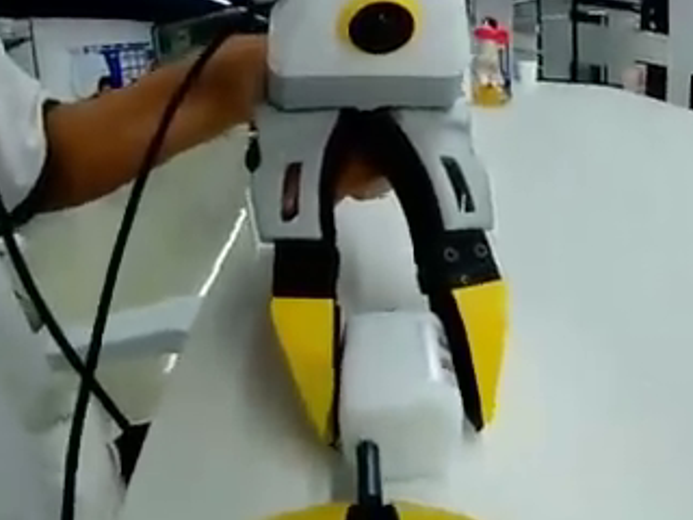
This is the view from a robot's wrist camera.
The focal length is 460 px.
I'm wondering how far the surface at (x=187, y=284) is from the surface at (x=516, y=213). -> 76.4 inches
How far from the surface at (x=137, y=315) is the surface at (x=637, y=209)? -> 17.9 inches
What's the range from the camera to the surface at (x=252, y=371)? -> 7.6 inches
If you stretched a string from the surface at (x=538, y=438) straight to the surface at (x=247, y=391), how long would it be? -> 4.6 inches
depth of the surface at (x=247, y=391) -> 7.2 inches
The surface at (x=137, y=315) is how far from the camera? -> 15.4 inches
